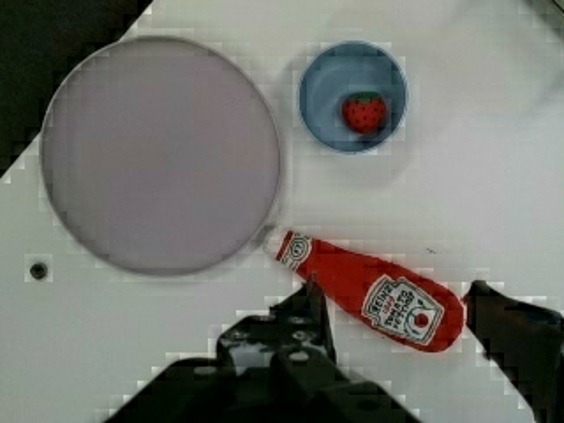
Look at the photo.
Relative to the camera, the spot at x=263, y=263 sits at a depth of 58.9 cm.
The vector from the spot at x=41, y=259 to the spot at x=462, y=122 has a length of 47.6 cm.
Measured in 3D, the distance from the spot at x=263, y=263 to the spot at x=499, y=180 is 27.4 cm.
